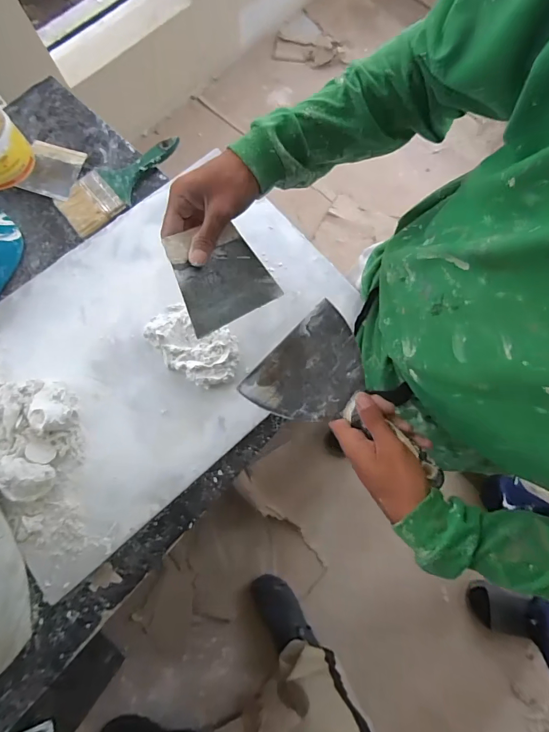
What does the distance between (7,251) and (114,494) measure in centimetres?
42.7

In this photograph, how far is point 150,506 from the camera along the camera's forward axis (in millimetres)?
571

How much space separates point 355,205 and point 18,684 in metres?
1.483

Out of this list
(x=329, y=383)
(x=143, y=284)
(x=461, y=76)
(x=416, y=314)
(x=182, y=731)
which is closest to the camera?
(x=461, y=76)

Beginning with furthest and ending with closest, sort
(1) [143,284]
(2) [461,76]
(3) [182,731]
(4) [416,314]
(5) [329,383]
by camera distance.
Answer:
1. (3) [182,731]
2. (1) [143,284]
3. (5) [329,383]
4. (4) [416,314]
5. (2) [461,76]

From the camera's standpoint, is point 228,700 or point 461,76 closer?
point 461,76

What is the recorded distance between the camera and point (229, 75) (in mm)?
1519

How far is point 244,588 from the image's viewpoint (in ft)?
4.242

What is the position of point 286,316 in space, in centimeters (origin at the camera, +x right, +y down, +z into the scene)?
(1.7, -8.5, 60.1)

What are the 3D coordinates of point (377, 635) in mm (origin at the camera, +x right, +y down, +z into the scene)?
(298, 765, 1312)

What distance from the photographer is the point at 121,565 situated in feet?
1.875

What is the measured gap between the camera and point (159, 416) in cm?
58.7

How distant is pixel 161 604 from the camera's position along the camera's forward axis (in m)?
1.301

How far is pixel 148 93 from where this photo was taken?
138.5 cm

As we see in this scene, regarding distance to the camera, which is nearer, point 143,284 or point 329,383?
point 329,383

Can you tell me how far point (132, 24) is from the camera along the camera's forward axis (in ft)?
3.874

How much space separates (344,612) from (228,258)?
126.2cm

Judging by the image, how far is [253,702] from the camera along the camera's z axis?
4.182 ft

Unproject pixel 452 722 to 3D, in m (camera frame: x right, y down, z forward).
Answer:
(0.479, 0.940, 1.260)

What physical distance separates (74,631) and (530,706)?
1.354 meters

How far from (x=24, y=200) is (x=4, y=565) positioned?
22.04 inches

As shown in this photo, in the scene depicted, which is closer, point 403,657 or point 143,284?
point 143,284

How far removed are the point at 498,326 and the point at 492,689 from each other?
1.444 meters
